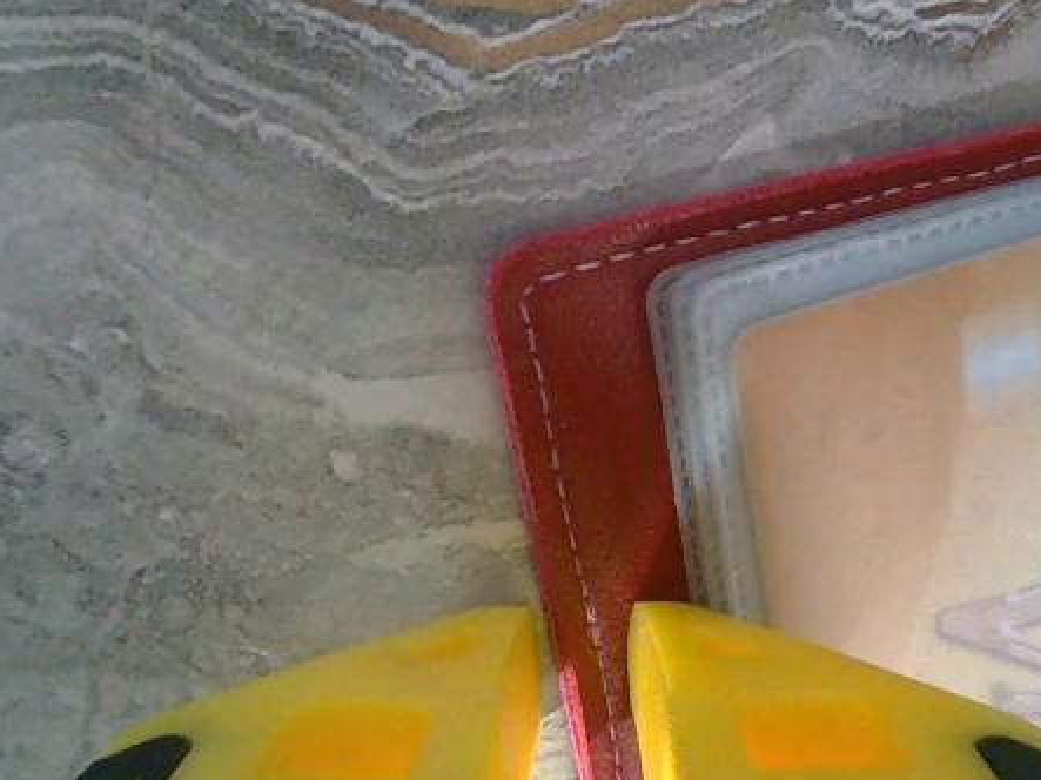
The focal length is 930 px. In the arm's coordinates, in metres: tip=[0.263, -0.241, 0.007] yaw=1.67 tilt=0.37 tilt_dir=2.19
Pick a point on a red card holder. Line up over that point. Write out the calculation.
Red card holder: pixel (567, 297)
Going straight down, the gripper lands at: (583, 646)
Gap right in the image ≈ -0.001 m
Gap up in the image ≈ 0.037 m
Image right, in the arm's axes = (cos(yaw), sin(yaw)) = (cos(1.67), sin(1.67)) = (-0.099, 0.995)
Image up, in the arm's axes = (-sin(yaw), cos(yaw)) = (-0.995, -0.099)
Move = gap right · image right + gap up · image up = -0.001 · (-0.099, 0.995) + 0.037 · (-0.995, -0.099) = (-0.037, -0.005) m
Goal = tip + move = (0.263, -0.241) + (-0.037, -0.005) = (0.226, -0.246) m
Distance to move = √((-0.037)² + (-0.005)²) = 0.037 m
Lined up before moving (within 0.02 m)? 0.037 ≥ 0.02, so no
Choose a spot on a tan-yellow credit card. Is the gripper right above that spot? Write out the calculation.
Tan-yellow credit card: pixel (990, 440)
Going straight down, the gripper lands at: (583, 646)
Gap right in the image ≈ 0.039 m
Gap up in the image ≈ 0.021 m
Image right, in the arm's axes = (cos(yaw), sin(yaw)) = (cos(1.67), sin(1.67)) = (-0.099, 0.995)
Image up, in the arm's axes = (-sin(yaw), cos(yaw)) = (-0.995, -0.099)
Move = gap right · image right + gap up · image up = 0.039 · (-0.099, 0.995) + 0.021 · (-0.995, -0.099) = (-0.025, 0.037) m
Goal = tip + move = (0.263, -0.241) + (-0.025, 0.037) = (0.238, -0.204) m
Distance to move = √((-0.025)² + 0.037²) = 0.045 m
Lined up (within 0.02 m)? 0.045 ≥ 0.02, so no
